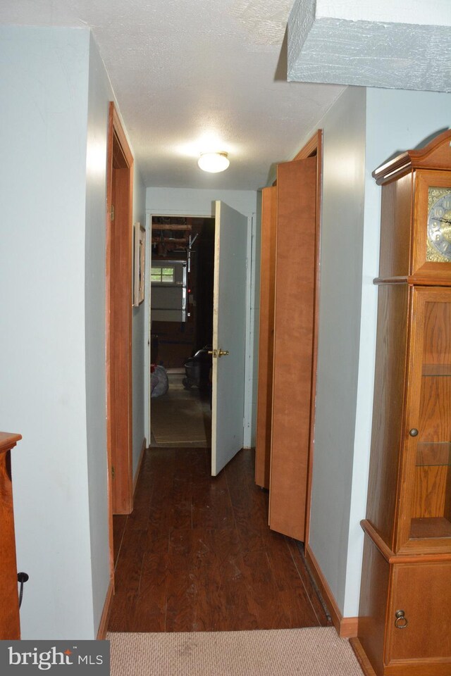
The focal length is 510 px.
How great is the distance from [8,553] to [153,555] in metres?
1.73

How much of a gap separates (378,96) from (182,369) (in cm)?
724

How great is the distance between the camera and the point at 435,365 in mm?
1888

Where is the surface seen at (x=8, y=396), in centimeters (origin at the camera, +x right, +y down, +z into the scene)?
(-76, 20, 180)

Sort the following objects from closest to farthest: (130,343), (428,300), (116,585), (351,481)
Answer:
(428,300) < (351,481) < (116,585) < (130,343)

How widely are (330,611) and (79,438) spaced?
55.0 inches

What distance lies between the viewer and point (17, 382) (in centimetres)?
180

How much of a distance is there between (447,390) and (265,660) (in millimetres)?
1287

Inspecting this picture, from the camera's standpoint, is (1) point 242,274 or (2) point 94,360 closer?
(2) point 94,360

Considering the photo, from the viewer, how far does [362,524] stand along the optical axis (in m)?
2.05

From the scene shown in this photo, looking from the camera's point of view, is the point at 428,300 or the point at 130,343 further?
the point at 130,343

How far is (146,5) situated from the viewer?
164 cm

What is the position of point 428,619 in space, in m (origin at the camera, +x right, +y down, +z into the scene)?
(0.75, 1.03, 1.89)

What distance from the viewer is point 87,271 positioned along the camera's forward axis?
72.4 inches

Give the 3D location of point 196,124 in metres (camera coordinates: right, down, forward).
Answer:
(-0.16, -1.19, 2.86)

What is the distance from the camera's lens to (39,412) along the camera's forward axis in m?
1.83

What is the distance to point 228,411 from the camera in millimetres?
4270

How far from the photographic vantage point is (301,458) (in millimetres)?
2926

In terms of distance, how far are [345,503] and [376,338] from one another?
2.36ft

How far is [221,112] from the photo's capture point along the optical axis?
2.66 m

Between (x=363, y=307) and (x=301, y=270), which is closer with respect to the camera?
(x=363, y=307)

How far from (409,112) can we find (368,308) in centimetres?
78

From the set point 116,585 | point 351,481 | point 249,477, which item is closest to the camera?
point 351,481
